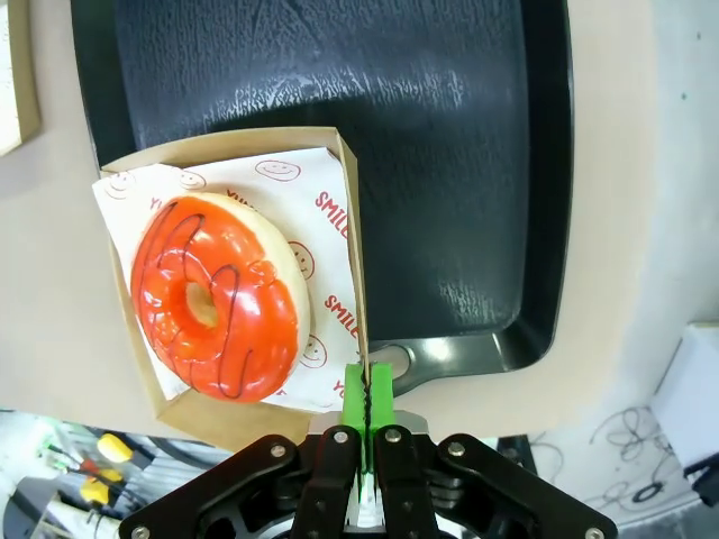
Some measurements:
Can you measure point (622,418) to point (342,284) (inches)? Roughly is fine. 75 in
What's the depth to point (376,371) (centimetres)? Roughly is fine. 13 cm, roughly.
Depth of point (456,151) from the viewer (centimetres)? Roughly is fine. That's 23 cm.
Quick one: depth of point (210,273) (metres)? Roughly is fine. That's 0.14 m.
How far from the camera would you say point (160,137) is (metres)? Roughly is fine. 0.23 m from the camera.
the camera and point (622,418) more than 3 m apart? no
